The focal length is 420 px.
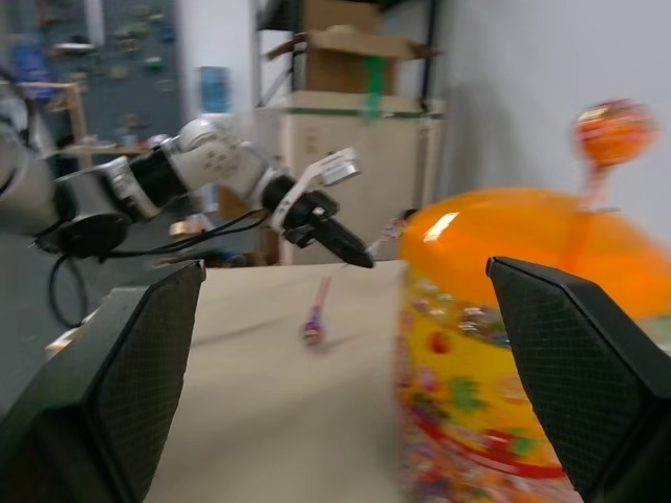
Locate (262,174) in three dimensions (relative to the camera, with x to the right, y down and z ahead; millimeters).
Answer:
(-72, -82, 458)

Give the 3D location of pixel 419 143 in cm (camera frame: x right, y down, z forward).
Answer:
(23.3, -26.8, 105.0)

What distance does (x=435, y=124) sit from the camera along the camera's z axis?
1040 millimetres

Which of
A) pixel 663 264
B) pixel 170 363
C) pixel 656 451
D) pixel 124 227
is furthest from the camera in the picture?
pixel 124 227

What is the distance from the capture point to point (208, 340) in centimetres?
48.7

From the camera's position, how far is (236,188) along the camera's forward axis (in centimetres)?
46.1

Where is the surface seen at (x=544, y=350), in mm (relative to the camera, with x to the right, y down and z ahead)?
(42, 20, 80)

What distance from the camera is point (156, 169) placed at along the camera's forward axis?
1.356 feet

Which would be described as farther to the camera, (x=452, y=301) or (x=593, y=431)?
(x=452, y=301)

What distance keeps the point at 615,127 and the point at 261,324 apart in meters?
0.43

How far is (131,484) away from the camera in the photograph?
0.07m

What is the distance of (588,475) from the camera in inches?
2.65

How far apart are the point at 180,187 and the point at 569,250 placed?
36.0 cm

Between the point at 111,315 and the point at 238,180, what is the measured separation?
1.312ft

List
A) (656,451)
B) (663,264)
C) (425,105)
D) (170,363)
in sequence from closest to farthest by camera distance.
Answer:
1. (656,451)
2. (170,363)
3. (663,264)
4. (425,105)

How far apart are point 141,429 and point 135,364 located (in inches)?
0.44

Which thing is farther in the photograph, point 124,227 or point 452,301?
point 124,227

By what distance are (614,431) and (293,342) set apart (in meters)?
0.44

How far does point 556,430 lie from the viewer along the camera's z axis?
0.08m

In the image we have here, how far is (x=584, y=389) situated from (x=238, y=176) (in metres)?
0.42

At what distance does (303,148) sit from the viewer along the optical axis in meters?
1.02

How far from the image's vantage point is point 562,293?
2.91 inches
